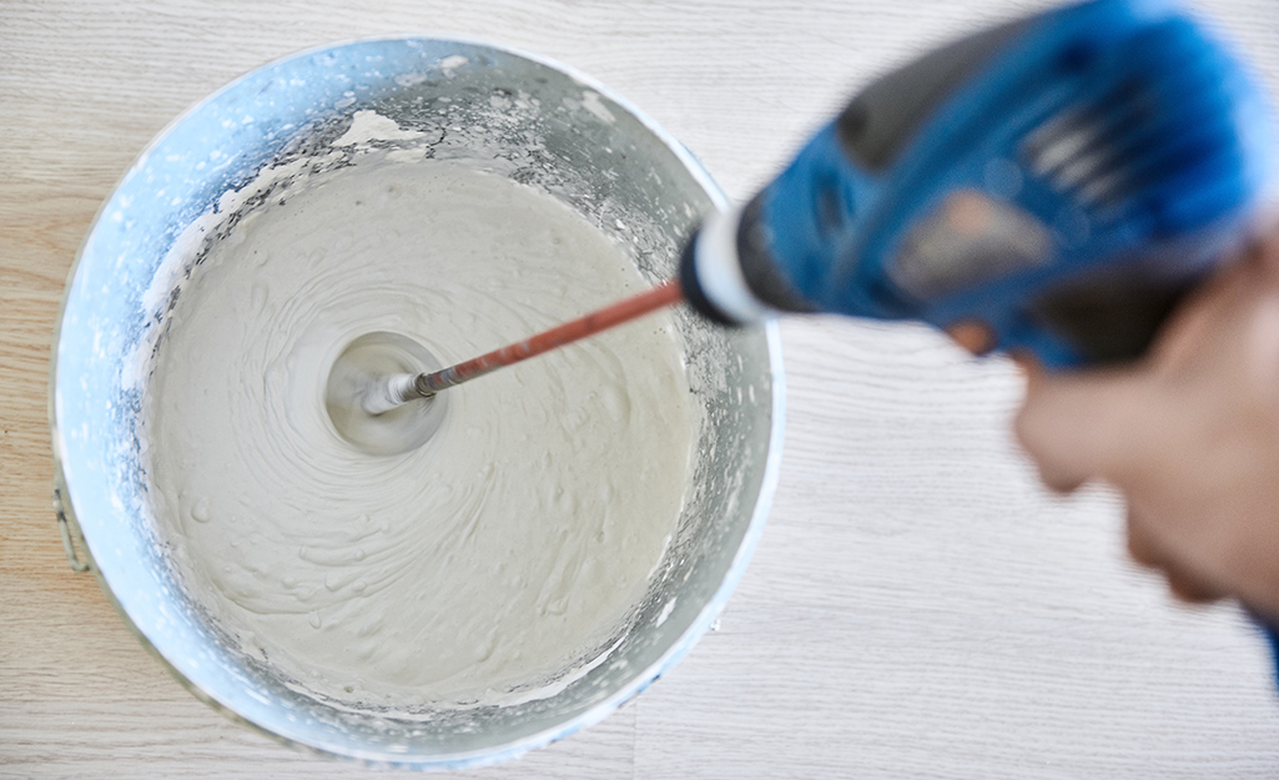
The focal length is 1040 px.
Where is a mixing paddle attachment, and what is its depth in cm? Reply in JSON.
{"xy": [414, 376], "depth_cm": 47.9}
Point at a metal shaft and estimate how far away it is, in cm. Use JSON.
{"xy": [548, 341], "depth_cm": 36.9}
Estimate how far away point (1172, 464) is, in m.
0.269
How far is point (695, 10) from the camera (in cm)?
52.0
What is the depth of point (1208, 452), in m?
0.262
